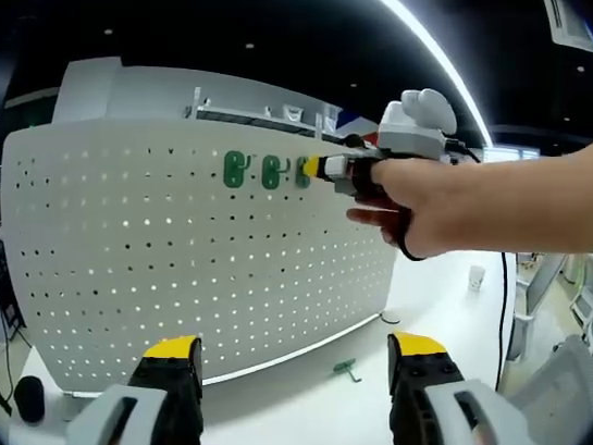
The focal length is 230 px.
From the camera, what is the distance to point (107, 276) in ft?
0.61

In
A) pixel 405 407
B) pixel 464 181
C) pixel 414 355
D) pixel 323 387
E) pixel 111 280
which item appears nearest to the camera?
pixel 405 407

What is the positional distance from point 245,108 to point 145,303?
2972mm

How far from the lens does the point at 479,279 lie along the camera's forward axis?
62.5cm

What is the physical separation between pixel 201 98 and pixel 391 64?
2.43 m

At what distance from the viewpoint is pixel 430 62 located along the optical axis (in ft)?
6.72

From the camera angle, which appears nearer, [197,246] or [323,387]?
[197,246]

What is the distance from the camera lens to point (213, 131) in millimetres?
239

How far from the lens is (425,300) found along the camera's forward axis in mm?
593

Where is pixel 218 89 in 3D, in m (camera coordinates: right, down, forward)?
(-0.976, -1.683, 2.440)

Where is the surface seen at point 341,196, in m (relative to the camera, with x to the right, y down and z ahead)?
(0.073, -0.043, 0.373)

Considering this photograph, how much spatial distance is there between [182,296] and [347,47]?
114.19 inches

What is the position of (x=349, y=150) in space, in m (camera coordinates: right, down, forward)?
(0.089, -0.120, 0.366)

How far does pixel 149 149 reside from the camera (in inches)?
7.90

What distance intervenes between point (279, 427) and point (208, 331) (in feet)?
0.55

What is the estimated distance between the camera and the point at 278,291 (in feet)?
1.08

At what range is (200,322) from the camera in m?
0.26

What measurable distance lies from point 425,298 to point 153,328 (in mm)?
705

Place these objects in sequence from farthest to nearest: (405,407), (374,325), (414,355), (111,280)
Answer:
(374,325) > (111,280) > (414,355) > (405,407)

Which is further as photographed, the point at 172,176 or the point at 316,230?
the point at 316,230

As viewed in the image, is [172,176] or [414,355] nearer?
[414,355]

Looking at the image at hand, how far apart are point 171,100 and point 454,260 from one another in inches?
119.99

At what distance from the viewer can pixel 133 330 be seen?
209mm
